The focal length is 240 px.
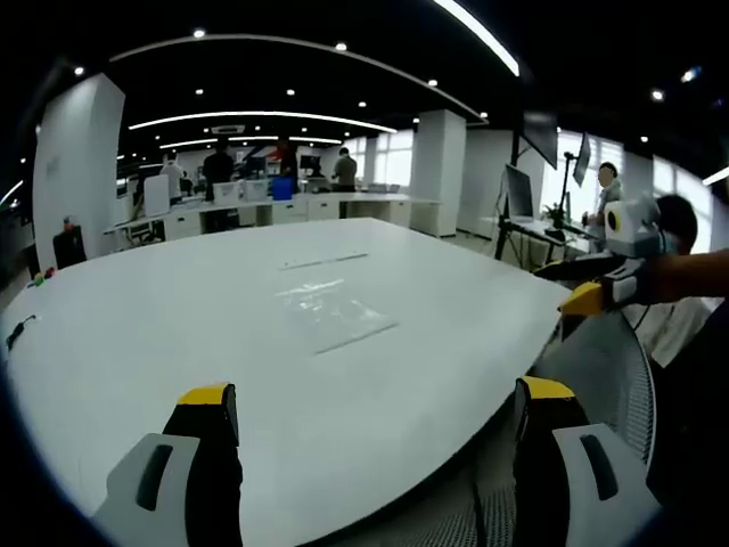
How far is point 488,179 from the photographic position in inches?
172.86

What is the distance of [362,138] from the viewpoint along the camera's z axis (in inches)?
246.10

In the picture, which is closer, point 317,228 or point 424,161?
point 317,228

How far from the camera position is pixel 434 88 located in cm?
291.7

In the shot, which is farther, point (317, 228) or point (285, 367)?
point (317, 228)

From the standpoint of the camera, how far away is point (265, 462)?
0.17 meters

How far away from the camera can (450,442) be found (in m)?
0.21

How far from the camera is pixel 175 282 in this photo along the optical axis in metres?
0.49

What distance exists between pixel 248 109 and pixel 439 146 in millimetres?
4074

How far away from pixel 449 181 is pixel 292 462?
4.98 meters

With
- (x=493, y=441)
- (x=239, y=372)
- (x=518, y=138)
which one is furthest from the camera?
(x=518, y=138)

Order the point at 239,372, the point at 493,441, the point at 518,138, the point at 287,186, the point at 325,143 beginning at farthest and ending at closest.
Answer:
1. the point at 325,143
2. the point at 287,186
3. the point at 518,138
4. the point at 239,372
5. the point at 493,441

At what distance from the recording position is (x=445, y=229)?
474.2 cm

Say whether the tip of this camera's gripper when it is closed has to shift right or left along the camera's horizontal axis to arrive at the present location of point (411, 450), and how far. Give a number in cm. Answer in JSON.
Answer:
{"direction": "right", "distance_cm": 4.4}

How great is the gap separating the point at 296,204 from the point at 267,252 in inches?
75.13

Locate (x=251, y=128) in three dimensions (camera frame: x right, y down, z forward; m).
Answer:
(-3.111, -3.784, 4.801)

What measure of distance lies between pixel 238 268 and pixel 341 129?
6737 mm

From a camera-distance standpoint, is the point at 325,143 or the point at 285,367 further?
the point at 325,143

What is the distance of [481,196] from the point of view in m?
4.59

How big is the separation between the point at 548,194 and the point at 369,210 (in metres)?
3.36

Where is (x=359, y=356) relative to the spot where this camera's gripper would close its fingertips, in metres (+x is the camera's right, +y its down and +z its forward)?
(-0.016, 0.068, 0.219)

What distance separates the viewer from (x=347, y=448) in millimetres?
200

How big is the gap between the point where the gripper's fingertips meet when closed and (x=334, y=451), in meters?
0.15

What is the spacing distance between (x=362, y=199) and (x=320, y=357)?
2.93 meters

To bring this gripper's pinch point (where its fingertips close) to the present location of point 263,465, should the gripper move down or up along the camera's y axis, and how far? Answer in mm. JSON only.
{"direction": "down", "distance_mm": 135}

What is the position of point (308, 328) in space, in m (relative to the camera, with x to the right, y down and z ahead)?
(-0.109, 0.091, 0.396)

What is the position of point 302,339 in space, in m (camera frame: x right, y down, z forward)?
(-0.111, 0.101, 0.367)
